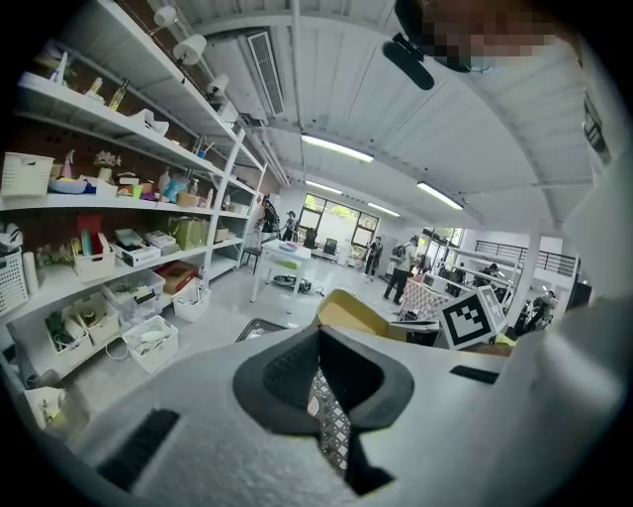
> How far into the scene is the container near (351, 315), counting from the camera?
about 0.31 m
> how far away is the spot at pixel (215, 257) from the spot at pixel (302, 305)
about 1.71 m
